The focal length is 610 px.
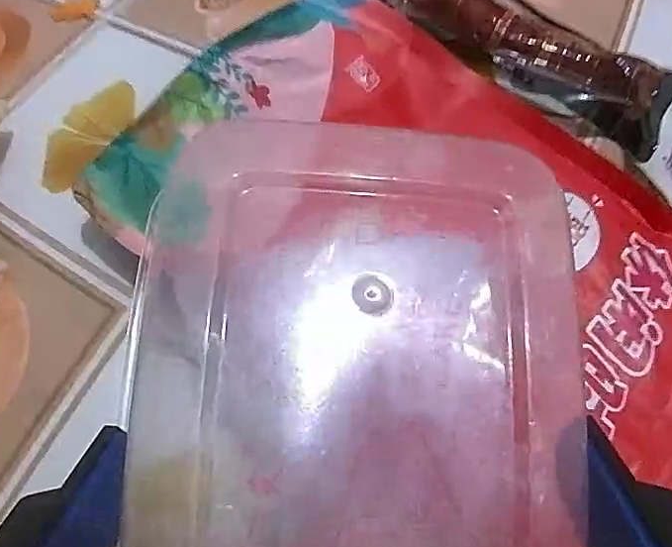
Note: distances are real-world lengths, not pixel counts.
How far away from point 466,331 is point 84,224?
0.134 metres

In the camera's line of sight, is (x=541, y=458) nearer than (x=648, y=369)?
Yes

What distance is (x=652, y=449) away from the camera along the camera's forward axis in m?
0.151

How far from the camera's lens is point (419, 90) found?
0.203 m

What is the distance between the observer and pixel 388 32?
0.206 meters

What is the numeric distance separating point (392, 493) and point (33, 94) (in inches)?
8.00

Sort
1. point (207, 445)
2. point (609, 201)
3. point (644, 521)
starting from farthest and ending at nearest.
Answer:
point (609, 201), point (207, 445), point (644, 521)

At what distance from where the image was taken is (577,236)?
182mm

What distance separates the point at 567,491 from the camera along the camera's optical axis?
97mm

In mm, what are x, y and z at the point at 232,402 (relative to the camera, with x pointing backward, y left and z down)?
(-101, 18, 22)

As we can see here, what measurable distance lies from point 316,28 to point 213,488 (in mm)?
153

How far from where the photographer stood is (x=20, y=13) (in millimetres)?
237

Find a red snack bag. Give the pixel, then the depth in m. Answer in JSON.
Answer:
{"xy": [667, 273], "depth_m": 0.179}

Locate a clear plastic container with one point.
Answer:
(352,462)

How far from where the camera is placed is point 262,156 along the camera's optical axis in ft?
0.390

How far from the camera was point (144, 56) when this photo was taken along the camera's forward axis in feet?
0.731

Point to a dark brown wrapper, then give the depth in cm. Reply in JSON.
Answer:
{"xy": [510, 37], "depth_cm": 21.4}

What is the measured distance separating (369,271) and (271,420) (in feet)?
0.106

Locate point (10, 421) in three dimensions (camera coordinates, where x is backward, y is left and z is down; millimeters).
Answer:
(-156, 95, 43)

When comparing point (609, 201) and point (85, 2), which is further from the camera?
point (85, 2)
